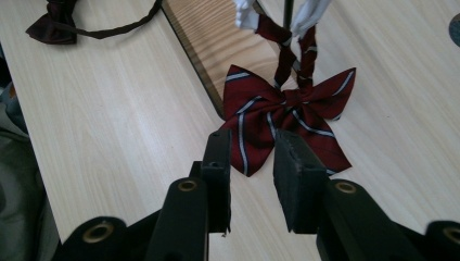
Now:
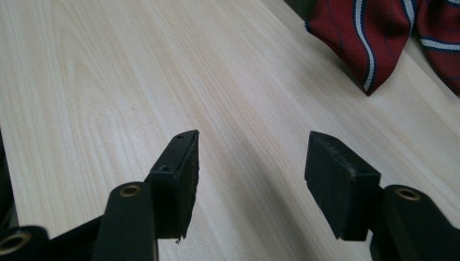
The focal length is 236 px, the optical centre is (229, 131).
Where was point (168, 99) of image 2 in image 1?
[140, 164]
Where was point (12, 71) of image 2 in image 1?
[42, 131]
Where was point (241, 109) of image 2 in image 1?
[180, 175]
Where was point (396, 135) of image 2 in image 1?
[260, 200]
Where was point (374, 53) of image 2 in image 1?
[250, 158]
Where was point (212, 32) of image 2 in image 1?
[168, 120]
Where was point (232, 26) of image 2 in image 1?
[181, 117]
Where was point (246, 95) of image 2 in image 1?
[184, 166]
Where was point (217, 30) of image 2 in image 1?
[171, 119]
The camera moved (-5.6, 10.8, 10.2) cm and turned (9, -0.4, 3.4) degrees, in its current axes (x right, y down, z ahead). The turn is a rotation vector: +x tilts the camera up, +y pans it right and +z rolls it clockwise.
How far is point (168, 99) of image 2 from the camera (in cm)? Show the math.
Same point in image 1: (140, 164)
Lens distortion: small
Corrected for the turn = (140, 164) rotated by (-9, 0.4, -3.4) degrees = (142, 208)
Parallax in y = 208 − 99 = 109 px
Pixels from centre = 208 − 131 = 77 px
Depth = (focal length × move down − pixels from centre × move ahead) ÷ parallax = (236 × 10.8 − 77 × 10.2) ÷ 109 = (2548.8 − 785.4) ÷ 109 = 1763.4 ÷ 109 = 16.2 cm
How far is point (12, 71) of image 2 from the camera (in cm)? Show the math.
Same point in image 1: (42, 131)
Lens distortion: small
Corrected for the turn = (42, 131) rotated by (-9, 0.4, -3.4) degrees = (43, 180)
Parallax in y = 180 − 71 = 109 px
Pixels from centre = 180 − 131 = 49 px
Depth = (focal length × move down − pixels from centre × move ahead) ÷ parallax = (236 × 10.8 − 49 × 10.2) ÷ 109 = (2548.8 − 499.8) ÷ 109 = 2049 ÷ 109 = 18.8 cm
